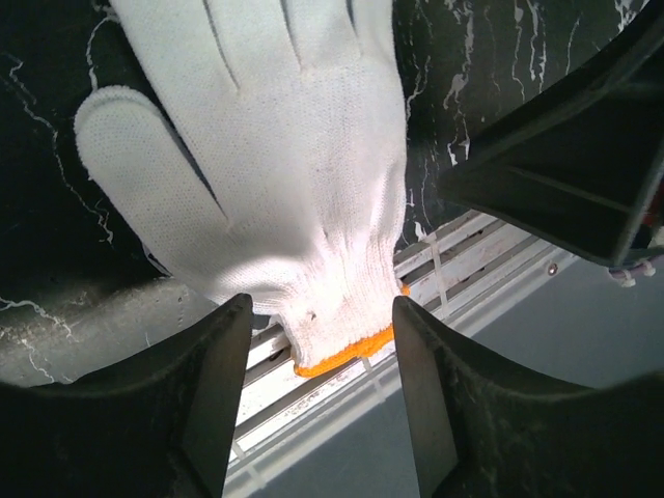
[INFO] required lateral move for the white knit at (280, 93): Left.
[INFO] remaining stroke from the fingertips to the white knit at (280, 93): 0.071 metres.
